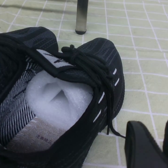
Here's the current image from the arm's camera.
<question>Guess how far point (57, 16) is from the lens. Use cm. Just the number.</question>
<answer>48.3</answer>
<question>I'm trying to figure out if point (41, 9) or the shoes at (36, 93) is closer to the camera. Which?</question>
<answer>shoes at (36, 93)</answer>
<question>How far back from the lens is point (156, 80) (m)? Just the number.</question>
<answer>0.346</answer>
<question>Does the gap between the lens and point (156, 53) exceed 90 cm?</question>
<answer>No</answer>
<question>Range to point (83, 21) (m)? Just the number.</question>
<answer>0.420</answer>
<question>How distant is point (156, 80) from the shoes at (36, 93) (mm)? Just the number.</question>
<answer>206</answer>
